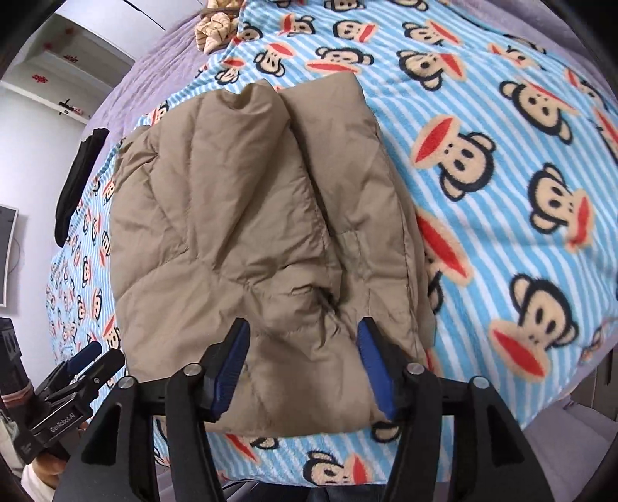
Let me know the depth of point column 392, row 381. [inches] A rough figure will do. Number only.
3
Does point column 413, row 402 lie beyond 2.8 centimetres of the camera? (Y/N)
Y
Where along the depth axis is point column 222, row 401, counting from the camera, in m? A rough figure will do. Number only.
0.07
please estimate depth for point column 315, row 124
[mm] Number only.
135
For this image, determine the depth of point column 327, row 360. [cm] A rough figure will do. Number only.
13
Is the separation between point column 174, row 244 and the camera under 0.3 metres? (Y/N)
Y
